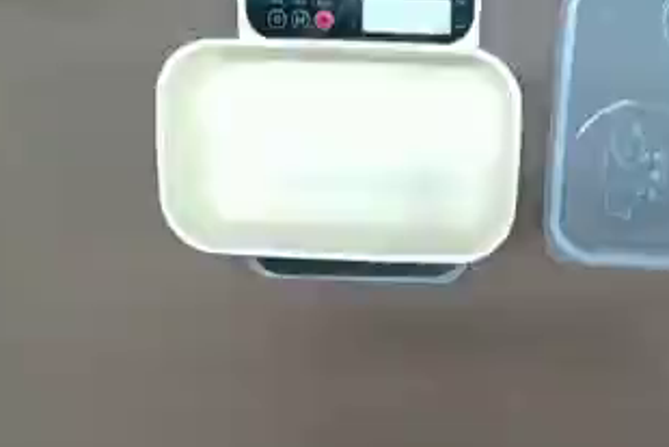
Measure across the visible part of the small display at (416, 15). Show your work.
True size ~ 5.5 cm
Opposite edges: (360, 13), (451, 17)
Size in the image = sqrt((451 - 360)**2 + (17 - 13)**2) = 91 px
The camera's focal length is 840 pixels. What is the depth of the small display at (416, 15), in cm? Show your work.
Depth = focal length * true size / size in the image = 840 * 5.5 / 91 = 50.8 cm
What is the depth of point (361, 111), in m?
0.51
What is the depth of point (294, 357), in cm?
58.6
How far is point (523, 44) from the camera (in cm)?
52.6
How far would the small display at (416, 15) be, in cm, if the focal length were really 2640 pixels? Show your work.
Depth = focal length * true size / size in the image = 2640 * 5.5 / 91 = 159.6 cm
